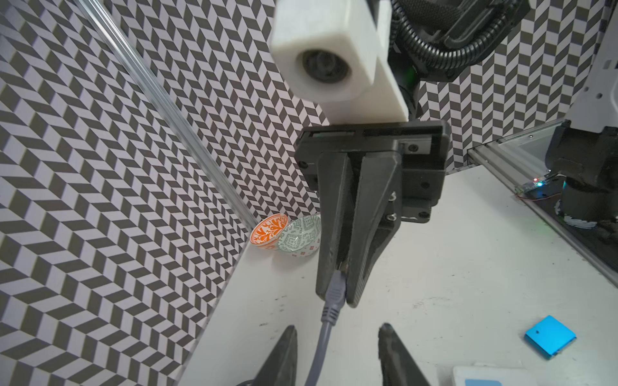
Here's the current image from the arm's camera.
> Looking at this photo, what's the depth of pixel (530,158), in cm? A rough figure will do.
It's roughly 46cm from the lens.
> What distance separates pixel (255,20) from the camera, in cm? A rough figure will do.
Roughly 47cm.
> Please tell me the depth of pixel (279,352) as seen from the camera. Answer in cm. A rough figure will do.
Its depth is about 7cm.
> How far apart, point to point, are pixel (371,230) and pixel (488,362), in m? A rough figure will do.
Estimated: 0.27m.
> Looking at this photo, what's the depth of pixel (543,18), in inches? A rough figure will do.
It's about 17in away.
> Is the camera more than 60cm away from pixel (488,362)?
nope
